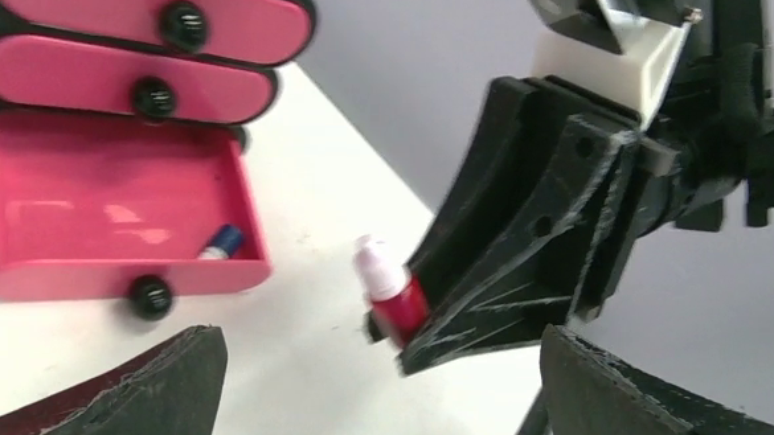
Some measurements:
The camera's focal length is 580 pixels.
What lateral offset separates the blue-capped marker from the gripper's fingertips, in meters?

0.118 left

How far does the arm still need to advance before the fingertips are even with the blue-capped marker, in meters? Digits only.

0.200

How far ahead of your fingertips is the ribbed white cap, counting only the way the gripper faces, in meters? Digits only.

0.057

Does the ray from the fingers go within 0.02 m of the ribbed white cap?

no

